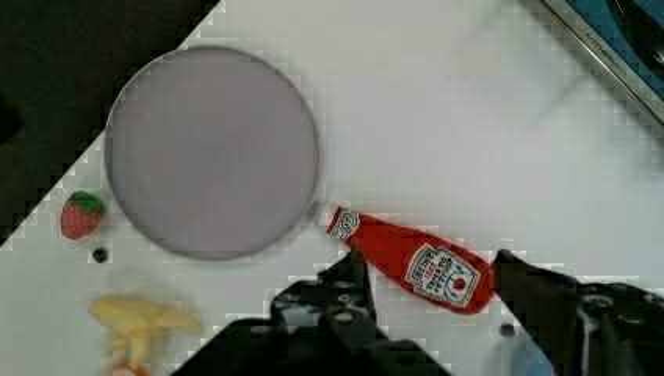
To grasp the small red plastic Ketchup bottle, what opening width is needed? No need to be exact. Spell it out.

Six centimetres

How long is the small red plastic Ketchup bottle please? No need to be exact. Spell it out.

Twenty-one centimetres

